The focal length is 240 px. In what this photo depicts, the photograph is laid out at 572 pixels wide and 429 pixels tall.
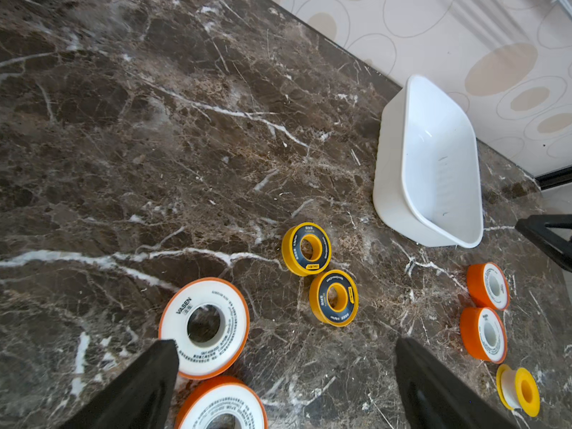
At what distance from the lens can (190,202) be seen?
0.24m

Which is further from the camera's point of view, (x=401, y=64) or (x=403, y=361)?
(x=401, y=64)

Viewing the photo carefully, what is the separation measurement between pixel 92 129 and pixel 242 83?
0.17m

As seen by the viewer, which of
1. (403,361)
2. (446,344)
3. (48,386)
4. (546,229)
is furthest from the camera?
(446,344)

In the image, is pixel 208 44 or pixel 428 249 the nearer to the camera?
pixel 208 44

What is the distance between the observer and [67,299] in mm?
182

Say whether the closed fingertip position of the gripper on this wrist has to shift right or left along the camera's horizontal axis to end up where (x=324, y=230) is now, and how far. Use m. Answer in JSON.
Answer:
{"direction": "right", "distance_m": 0.045}

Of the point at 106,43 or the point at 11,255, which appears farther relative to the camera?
the point at 106,43

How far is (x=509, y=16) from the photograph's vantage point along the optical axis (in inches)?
15.62

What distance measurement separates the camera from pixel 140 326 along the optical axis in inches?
7.84

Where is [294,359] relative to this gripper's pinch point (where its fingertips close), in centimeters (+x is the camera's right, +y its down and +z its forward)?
(0.9, 8.8, 15.2)

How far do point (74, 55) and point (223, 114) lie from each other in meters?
0.14

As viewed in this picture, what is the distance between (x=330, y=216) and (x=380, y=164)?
4.55 inches

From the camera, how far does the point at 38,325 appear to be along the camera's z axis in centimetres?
17.2

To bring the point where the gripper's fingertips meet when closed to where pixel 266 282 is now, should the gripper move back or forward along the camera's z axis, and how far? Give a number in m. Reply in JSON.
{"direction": "forward", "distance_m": 0.159}

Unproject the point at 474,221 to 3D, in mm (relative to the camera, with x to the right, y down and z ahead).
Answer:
(274, 9, 351)

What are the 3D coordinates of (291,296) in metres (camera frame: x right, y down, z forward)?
(0.006, 0.084, 0.262)

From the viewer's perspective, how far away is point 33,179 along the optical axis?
0.19m

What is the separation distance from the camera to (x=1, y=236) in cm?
17.5

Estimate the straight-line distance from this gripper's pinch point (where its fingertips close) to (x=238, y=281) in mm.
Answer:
155

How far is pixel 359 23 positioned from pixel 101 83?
41.0 cm

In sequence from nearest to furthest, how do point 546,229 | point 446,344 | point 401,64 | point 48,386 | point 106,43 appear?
1. point 48,386
2. point 106,43
3. point 546,229
4. point 446,344
5. point 401,64

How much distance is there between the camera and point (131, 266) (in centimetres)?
20.6

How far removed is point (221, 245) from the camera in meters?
0.24

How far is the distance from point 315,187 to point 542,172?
2.586 feet

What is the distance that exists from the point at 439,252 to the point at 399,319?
0.15 meters

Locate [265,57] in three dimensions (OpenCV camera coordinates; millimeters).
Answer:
(-29, -206, 336)
